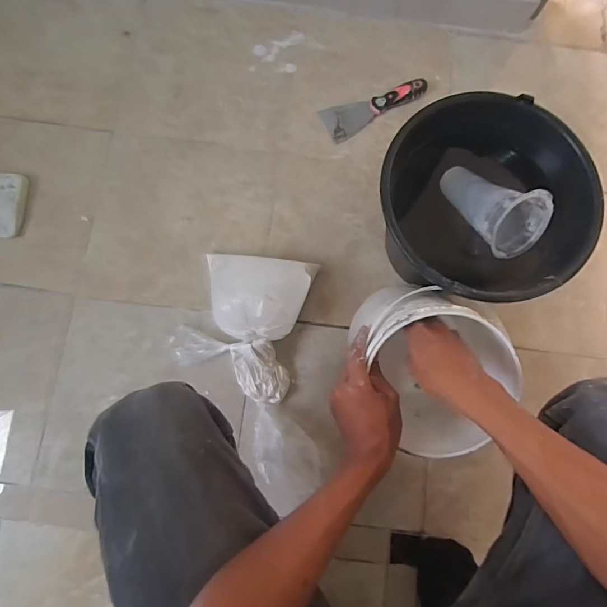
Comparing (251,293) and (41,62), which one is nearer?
(251,293)

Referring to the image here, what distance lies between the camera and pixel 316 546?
339 millimetres

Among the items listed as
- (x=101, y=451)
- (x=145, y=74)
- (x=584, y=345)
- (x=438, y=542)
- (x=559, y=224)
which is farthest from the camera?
(x=145, y=74)

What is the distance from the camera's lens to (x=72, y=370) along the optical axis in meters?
0.63

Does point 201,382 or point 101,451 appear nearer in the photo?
point 101,451

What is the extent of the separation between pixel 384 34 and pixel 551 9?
33.3 centimetres

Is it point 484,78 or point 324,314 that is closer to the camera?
point 324,314

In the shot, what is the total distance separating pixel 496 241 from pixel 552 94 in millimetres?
409

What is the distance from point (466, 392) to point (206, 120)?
24.50 inches

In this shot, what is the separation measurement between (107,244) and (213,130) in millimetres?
270

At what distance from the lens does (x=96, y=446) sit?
360mm

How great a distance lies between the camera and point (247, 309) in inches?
22.34

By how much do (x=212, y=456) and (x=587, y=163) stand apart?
0.56 metres

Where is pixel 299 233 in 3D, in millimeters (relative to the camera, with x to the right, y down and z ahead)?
(-6, -119, 684)

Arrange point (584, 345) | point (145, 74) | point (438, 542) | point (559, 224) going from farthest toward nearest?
point (145, 74) → point (584, 345) → point (438, 542) → point (559, 224)

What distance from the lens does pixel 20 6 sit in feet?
2.50

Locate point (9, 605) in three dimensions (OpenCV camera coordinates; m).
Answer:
(-0.423, 0.433, 0.583)

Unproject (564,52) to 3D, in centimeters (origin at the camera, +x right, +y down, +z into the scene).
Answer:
(48.5, -46.6, 75.4)

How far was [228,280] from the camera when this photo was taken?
0.61m

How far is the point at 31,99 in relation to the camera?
2.353ft

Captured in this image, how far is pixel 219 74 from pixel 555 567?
839 millimetres

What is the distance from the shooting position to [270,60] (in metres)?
0.74

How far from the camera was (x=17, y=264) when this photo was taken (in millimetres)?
634
